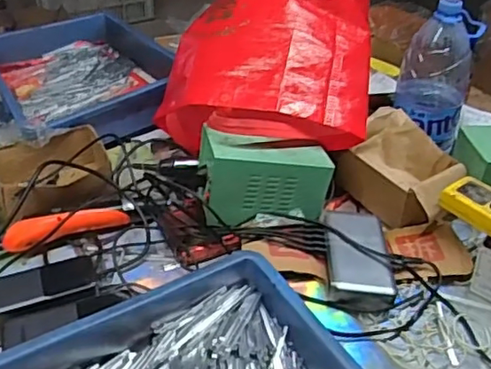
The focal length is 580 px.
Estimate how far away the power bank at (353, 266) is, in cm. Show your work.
Edges: (356, 212), (363, 312)
Real size ≈ 12.1 cm
Size in the image = √((363 - 356)² + (312 - 212)²) = 100 px
Depth = focal length × real size / size in the image = 580 × 12.1 / 100 = 70.2 cm
